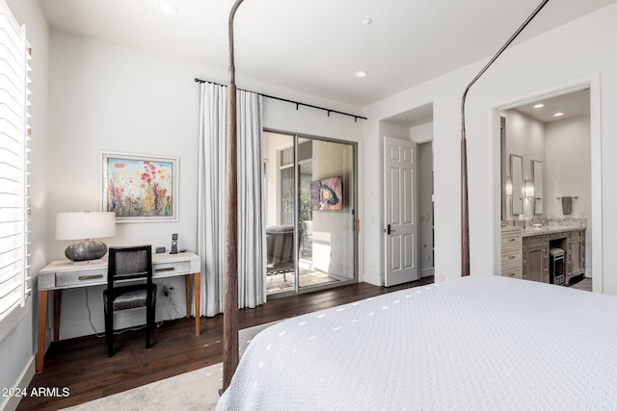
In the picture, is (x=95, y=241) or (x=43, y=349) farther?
(x=95, y=241)

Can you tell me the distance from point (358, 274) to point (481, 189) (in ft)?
7.30

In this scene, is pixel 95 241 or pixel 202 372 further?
pixel 95 241

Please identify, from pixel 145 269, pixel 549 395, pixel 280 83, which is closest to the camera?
pixel 549 395

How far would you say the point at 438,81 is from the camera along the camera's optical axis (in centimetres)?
382

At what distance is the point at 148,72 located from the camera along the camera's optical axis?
10.6 feet

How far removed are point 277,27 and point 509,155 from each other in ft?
12.9

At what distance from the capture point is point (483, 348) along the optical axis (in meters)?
0.95

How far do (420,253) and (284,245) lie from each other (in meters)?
2.47

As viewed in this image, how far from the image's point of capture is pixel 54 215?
275 cm

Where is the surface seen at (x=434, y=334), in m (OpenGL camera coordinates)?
(0.43, -0.45, -1.07)

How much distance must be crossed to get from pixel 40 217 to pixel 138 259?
82cm

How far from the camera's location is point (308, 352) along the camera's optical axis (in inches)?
38.0

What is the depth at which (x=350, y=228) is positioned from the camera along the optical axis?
4836 millimetres

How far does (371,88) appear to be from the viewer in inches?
163

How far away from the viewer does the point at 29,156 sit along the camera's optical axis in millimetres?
2148

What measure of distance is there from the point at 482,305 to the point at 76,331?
3.33 m

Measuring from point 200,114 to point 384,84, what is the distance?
2329 millimetres

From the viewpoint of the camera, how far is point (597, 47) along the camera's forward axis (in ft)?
8.38

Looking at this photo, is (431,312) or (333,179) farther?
(333,179)

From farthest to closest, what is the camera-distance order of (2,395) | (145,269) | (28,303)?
(145,269), (28,303), (2,395)

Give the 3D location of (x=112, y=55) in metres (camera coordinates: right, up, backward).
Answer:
(-1.92, 1.47, -3.04)

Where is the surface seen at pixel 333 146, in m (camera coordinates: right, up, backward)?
(0.37, 0.89, -4.68)
